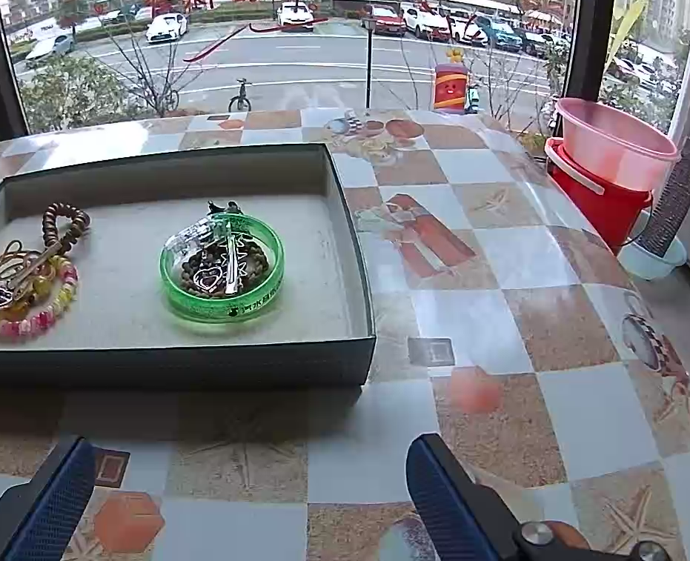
1. What's the distance to the surface at (356, 536) from the camera position (mm)? Leave out the unit.
165
2. Estimate how far from the lens the surface at (511, 178) is. Report lengths in mm. Leave out the unit.
391
3. I need to know which of the surface at (456, 385) and the surface at (626, 273) is farther from the camera.
surface at (626, 273)
4. please estimate depth for the surface at (312, 78)
Report lengths in mm. Leave out the unit.
1177
5. Between the surface at (511, 178) and the surface at (6, 420), what's the distance (mm)? Leave out the unit.
423
6. Estimate the real-world distance between the surface at (626, 273) and the surface at (1, 218). Report lengths in mm. Leave out the unit.
522
7. How far does the surface at (1, 218) lie from the point of view of this shot (mm)? Leave out the unit.
311
